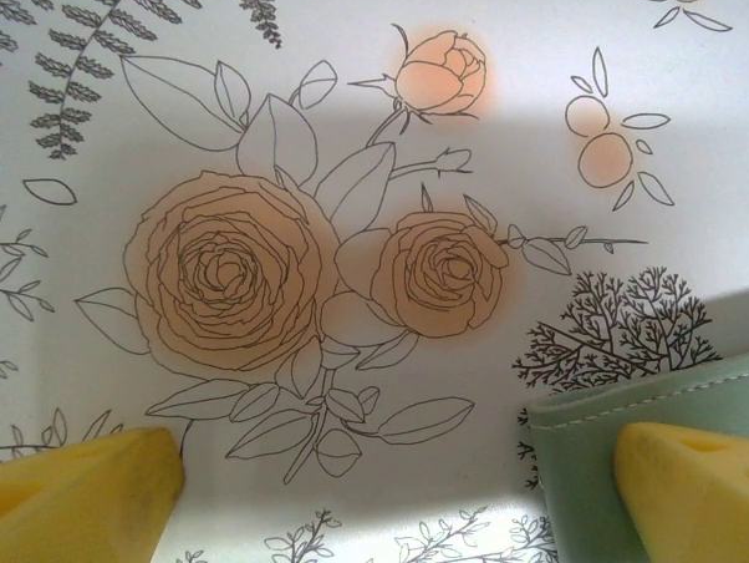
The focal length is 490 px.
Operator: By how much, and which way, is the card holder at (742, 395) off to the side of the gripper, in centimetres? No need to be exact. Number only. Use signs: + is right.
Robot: +7
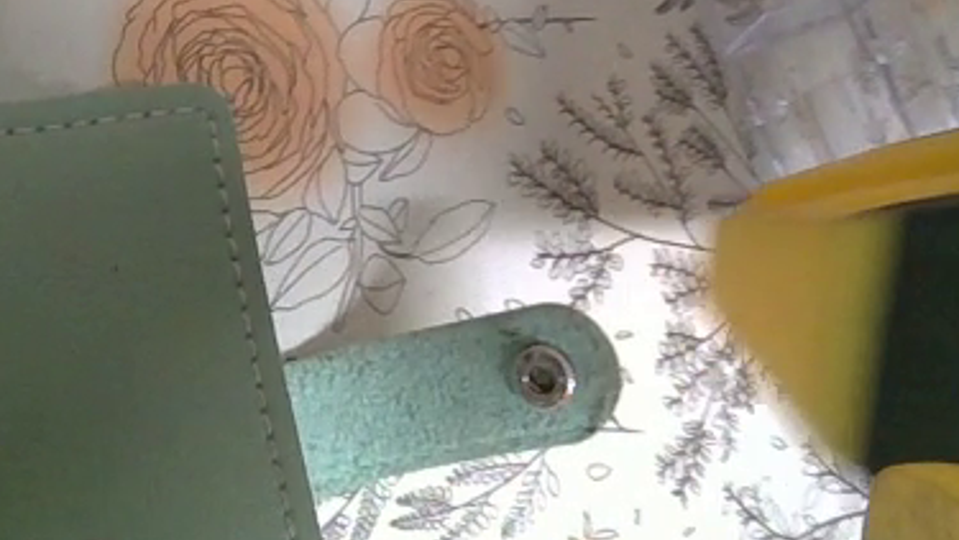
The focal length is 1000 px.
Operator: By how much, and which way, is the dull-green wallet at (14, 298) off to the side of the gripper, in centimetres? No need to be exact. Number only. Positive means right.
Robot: -4
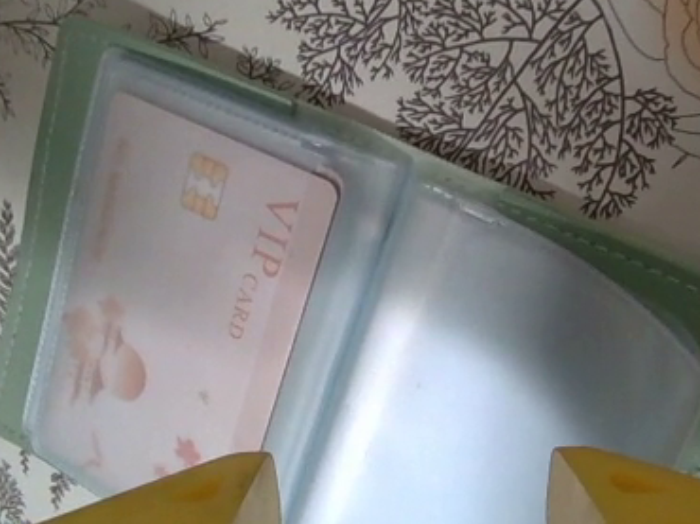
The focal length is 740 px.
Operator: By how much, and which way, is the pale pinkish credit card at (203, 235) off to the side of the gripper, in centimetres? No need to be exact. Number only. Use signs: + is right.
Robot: -4
